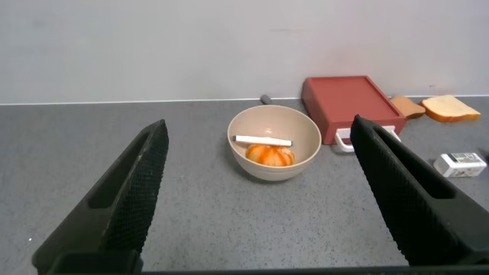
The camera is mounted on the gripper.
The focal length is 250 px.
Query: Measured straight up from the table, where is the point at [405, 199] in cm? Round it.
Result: 38
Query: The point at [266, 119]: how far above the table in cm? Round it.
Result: 7
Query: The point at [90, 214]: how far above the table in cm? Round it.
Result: 39
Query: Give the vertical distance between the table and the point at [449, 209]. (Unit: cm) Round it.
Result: 39
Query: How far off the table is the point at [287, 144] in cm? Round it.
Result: 3
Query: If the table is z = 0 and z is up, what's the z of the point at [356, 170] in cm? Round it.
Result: 0
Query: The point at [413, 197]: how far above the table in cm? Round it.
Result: 39
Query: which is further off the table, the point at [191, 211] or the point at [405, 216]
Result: point at [405, 216]
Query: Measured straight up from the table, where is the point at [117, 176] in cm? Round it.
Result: 38
